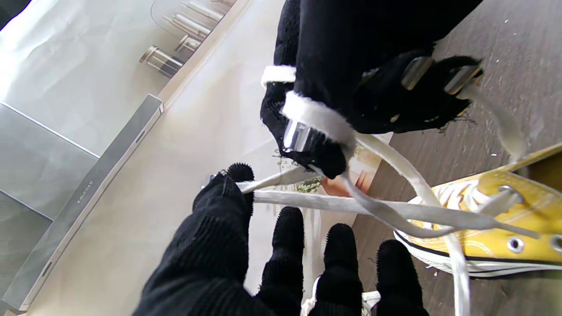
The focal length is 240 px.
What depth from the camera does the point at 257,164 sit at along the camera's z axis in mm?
563

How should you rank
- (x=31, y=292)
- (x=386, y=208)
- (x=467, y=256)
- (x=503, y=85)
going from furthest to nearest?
(x=31, y=292), (x=503, y=85), (x=467, y=256), (x=386, y=208)

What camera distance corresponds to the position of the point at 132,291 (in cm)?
46.5

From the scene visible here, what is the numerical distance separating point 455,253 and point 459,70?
0.123 m

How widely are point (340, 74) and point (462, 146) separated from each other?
0.289m

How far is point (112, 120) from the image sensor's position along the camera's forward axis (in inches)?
22.07

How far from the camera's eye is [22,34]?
598 millimetres

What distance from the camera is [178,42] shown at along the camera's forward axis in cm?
61.3

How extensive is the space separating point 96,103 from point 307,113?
0.659 metres

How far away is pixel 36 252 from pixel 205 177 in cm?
36.4

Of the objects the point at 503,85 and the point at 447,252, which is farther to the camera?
the point at 503,85

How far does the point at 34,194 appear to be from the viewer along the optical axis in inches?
20.06

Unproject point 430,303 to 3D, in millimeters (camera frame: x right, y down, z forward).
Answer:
(133, 111, 198)

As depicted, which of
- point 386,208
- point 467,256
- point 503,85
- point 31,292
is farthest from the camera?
point 31,292

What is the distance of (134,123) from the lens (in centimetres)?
55.3

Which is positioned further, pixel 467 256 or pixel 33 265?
pixel 33 265

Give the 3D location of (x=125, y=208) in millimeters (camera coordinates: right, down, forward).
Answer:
(-315, 82, 513)

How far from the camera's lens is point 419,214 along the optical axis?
4.22 inches

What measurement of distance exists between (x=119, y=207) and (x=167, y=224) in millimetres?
109

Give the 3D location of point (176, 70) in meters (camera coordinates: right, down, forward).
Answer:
(-0.240, -0.249, 0.598)

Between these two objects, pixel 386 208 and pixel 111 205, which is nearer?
pixel 386 208

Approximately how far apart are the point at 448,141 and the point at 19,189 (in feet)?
2.664

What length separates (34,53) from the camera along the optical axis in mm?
588
